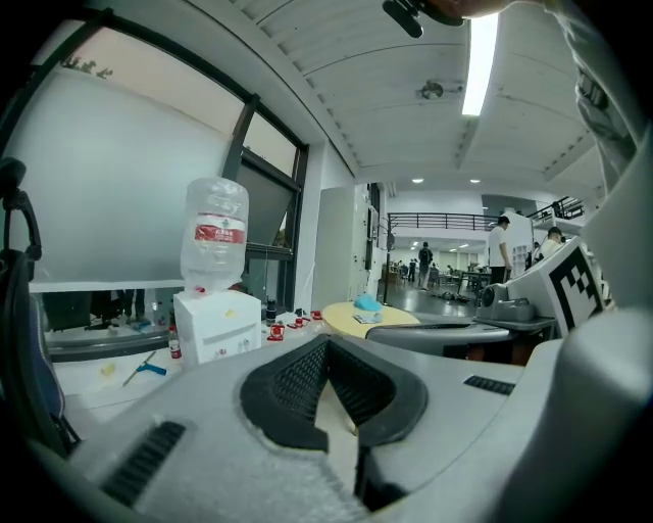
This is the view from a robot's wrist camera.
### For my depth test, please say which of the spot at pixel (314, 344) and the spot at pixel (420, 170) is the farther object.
The spot at pixel (420, 170)

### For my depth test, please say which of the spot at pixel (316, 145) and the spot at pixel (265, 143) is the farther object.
The spot at pixel (316, 145)

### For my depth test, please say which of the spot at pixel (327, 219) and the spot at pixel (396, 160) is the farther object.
The spot at pixel (396, 160)

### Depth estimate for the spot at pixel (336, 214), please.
1.60 m

